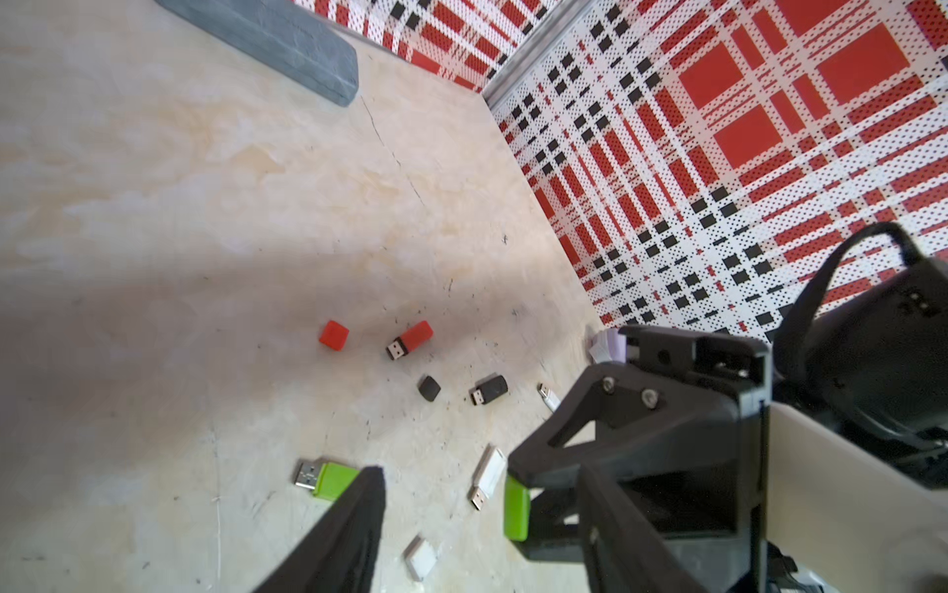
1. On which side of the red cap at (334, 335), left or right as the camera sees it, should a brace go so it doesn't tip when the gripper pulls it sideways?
right
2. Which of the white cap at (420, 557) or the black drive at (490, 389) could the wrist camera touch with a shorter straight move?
the white cap
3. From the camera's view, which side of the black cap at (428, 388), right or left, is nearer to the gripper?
right
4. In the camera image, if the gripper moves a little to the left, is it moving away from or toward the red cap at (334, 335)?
toward
